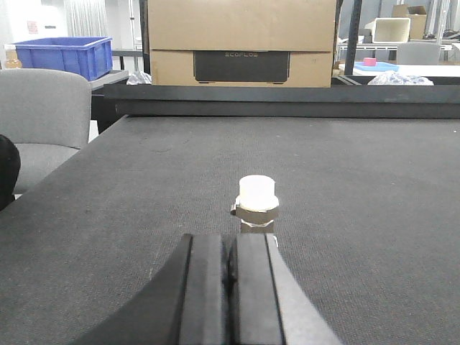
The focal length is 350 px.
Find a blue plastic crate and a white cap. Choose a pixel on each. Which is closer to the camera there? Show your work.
Blue plastic crate: pixel (61, 54), depth ≈ 132.6 cm
White cap: pixel (257, 205), depth ≈ 31.1 cm
Depths: 31.1 < 132.6
Closer: white cap
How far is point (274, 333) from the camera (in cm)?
6.6
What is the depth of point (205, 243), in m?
0.096
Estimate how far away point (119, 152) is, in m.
0.670
